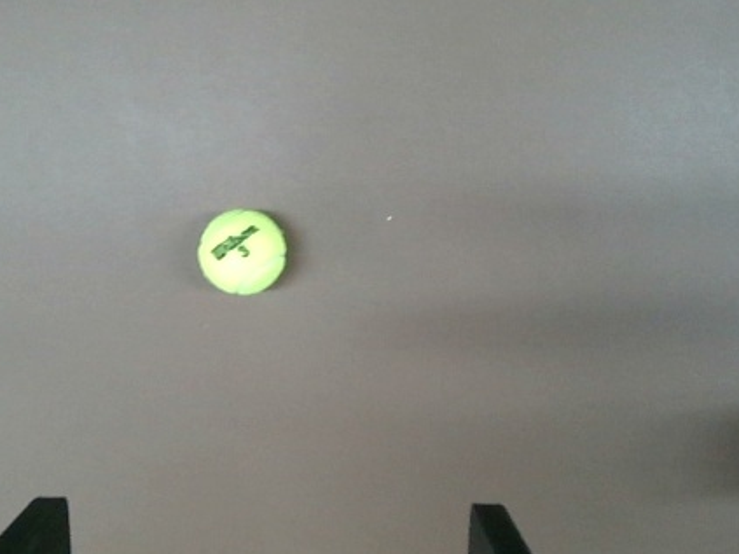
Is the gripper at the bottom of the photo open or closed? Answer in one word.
Open
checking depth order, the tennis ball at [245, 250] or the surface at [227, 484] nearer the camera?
tennis ball at [245, 250]
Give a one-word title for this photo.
Ball
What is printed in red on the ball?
The printing on the ball is dark, not red.
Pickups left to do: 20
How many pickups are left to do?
There are 20 pickups left to do.
